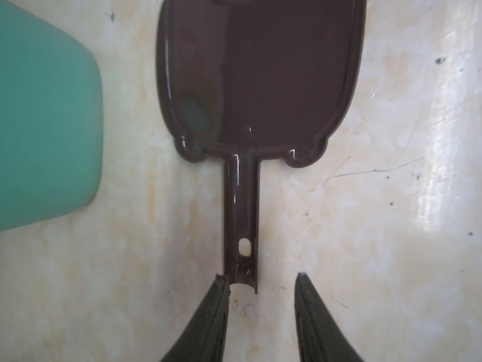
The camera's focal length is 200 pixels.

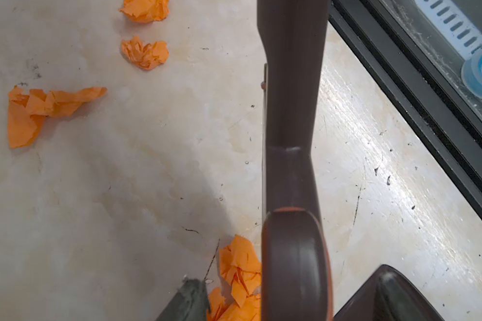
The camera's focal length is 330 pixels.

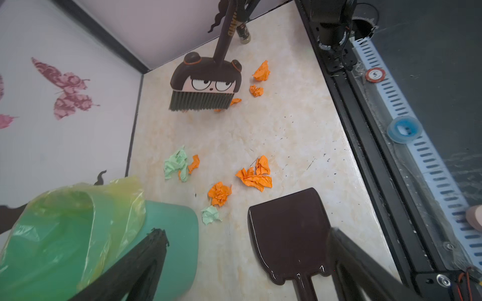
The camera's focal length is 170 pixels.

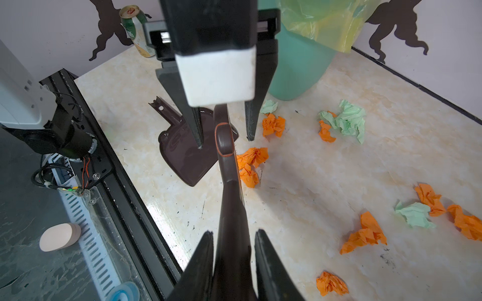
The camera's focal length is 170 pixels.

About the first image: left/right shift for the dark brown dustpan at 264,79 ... Right: 7 millimeters.
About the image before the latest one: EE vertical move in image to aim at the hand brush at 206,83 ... Up.
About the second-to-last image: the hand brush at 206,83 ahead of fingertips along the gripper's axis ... 291 millimeters.
